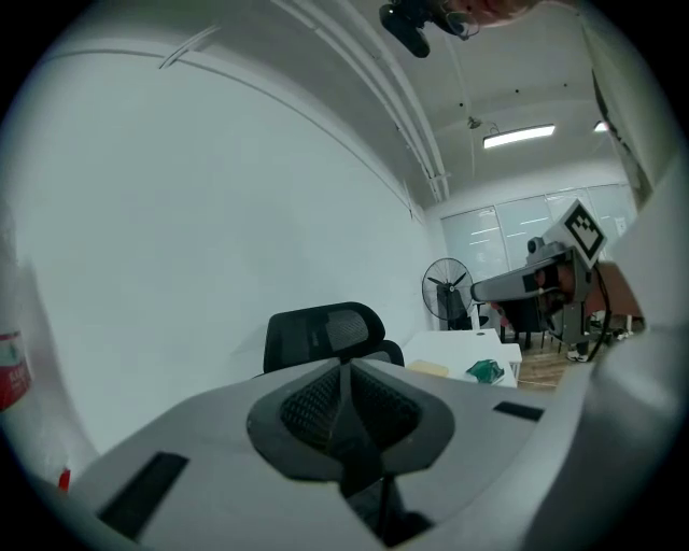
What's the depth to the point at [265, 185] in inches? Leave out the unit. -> 19.3
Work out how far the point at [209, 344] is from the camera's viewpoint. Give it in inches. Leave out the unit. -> 12.1
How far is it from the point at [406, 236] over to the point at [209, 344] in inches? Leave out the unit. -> 71.0
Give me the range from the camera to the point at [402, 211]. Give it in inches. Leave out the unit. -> 68.9
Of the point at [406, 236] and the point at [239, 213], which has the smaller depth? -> point at [239, 213]
